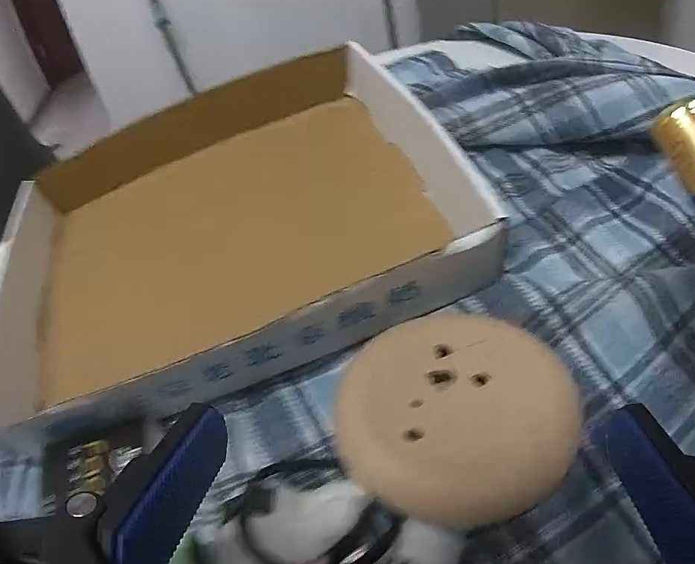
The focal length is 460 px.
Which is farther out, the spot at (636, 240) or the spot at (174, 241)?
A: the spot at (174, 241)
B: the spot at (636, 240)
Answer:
A
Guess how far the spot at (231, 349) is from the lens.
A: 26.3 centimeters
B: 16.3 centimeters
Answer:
B
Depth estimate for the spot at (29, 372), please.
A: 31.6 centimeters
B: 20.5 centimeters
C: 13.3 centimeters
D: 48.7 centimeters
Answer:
B
